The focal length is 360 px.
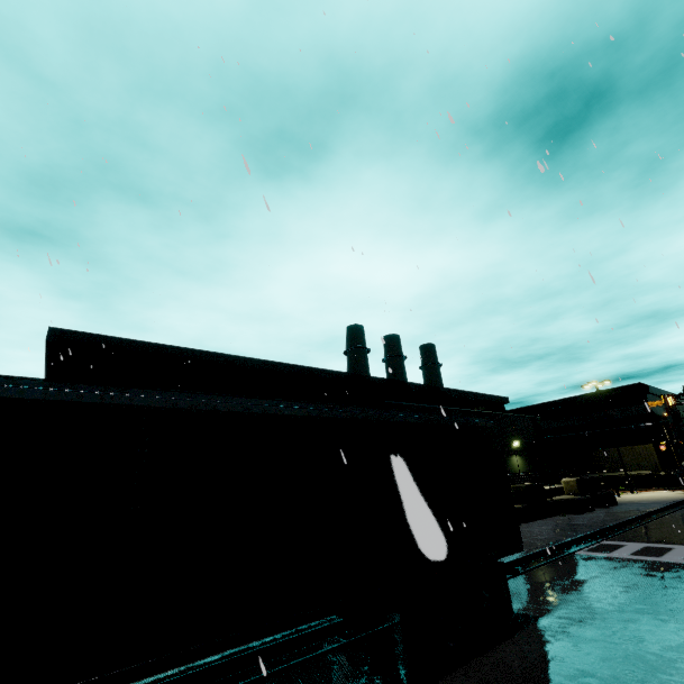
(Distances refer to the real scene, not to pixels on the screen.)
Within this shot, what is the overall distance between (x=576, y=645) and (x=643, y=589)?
406 centimetres

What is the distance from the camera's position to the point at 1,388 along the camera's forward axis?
142 inches

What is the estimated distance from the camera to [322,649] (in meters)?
6.51

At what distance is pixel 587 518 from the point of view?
18.7 metres

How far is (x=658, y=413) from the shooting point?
41761 millimetres

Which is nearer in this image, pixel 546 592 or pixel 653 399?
pixel 546 592

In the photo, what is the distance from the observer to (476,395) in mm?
37813

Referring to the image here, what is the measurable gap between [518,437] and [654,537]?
12.1 metres

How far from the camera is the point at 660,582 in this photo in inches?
348

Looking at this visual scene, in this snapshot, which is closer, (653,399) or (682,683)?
(682,683)

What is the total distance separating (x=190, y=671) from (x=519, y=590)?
25.6 feet

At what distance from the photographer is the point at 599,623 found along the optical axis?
6.81 m

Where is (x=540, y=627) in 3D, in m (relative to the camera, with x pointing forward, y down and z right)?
(6.87, 5.50, 3.83)

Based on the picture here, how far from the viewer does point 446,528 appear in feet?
21.6

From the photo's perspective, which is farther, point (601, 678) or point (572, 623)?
point (572, 623)

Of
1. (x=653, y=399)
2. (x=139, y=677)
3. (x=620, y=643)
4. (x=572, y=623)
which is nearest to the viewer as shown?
(x=139, y=677)

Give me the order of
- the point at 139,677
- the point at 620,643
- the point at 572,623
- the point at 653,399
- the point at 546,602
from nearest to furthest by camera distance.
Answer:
1. the point at 139,677
2. the point at 620,643
3. the point at 572,623
4. the point at 546,602
5. the point at 653,399

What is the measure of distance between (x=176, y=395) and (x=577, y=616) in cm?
884

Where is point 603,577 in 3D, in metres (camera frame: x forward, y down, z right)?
(9.56, 6.34, 7.02)

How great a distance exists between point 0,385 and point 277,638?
622 cm

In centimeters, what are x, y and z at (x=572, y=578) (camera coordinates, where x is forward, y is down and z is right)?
(967, 644, 625)

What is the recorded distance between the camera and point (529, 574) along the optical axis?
1041cm

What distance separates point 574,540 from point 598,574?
4239mm
